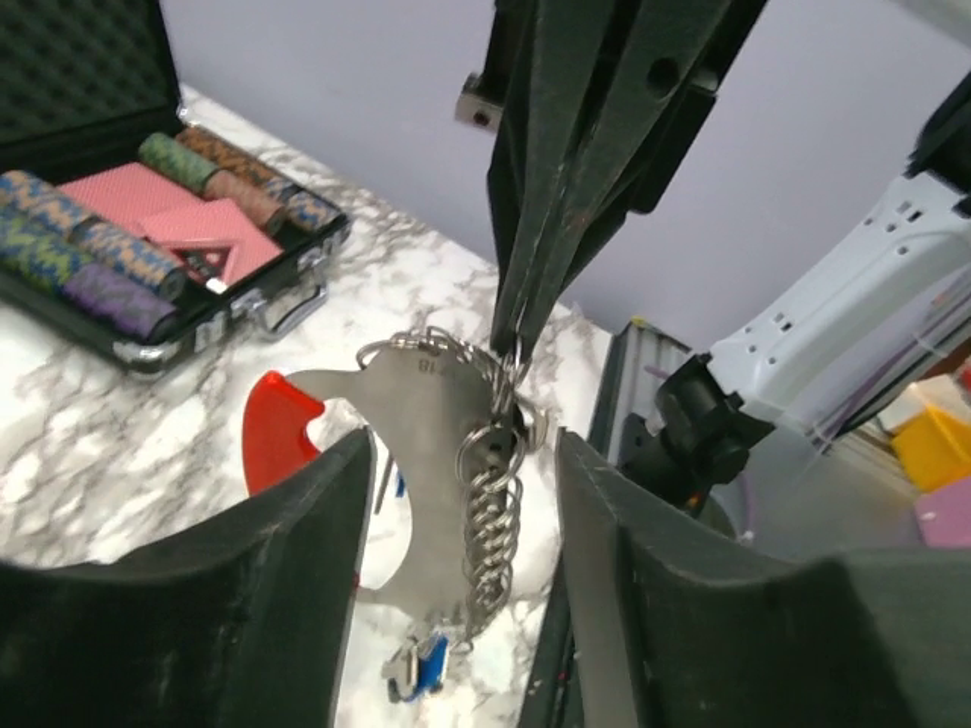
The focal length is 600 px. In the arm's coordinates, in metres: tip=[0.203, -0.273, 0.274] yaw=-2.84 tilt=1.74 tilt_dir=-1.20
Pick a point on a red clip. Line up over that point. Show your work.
Red clip: at (278, 448)
Where the gripper would land: (397, 563)
Error right in the picture ≈ -0.045 m
Error up in the picture ≈ 0.018 m
Picture right, in the arm's axes = (cos(yaw), sin(yaw)) = (cos(-2.84), sin(-2.84)) = (-0.955, -0.297)
Picture up, in the arm's axes = (-sin(yaw), cos(yaw)) = (0.297, -0.955)
Move = error right * picture right + error up * picture up = -0.045 * (-0.955, -0.297) + 0.018 * (0.297, -0.955) = (0.048, -0.004) m
Goal = tip + move = (0.203, -0.273) + (0.048, -0.004) = (0.251, -0.277) m
Length of the move = sqrt(0.048^2 + (-0.004)^2) = 0.048 m
Lined up to begin with (within 0.02 m)? 0.048 >= 0.02, so no
